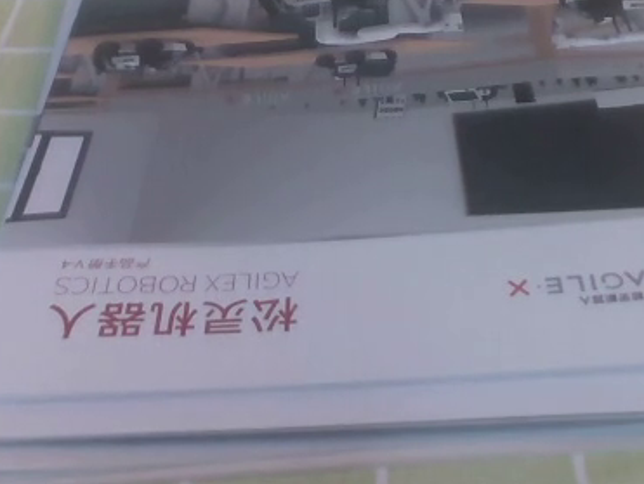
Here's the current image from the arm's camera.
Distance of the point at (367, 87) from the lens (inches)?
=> about 14 in
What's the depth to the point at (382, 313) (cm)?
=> about 28 cm
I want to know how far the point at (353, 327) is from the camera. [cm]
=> about 28 cm
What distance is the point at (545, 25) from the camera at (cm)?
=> about 37 cm
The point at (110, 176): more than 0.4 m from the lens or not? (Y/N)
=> N
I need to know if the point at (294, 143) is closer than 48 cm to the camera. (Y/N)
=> Y
